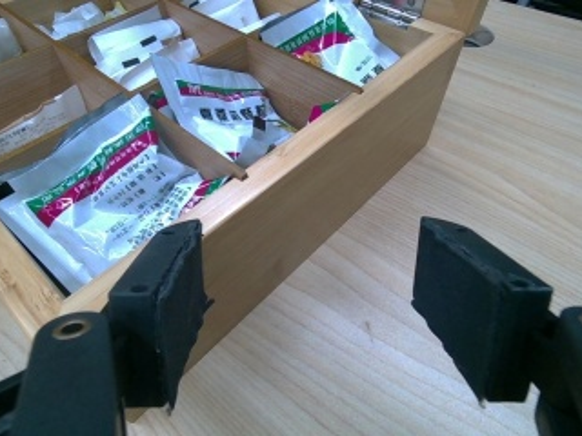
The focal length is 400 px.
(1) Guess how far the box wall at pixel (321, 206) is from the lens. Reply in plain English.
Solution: Its depth is about 18.2 cm.
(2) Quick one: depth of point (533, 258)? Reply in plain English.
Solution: About 20.8 cm.
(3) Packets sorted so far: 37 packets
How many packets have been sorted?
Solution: 37 packets
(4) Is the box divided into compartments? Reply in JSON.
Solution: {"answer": "yes"}
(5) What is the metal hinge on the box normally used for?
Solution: Letting a lid swing open
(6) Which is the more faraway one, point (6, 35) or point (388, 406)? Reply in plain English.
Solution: Point (6, 35), I'd say.
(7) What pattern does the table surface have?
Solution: The table has a light wood grain pattern.
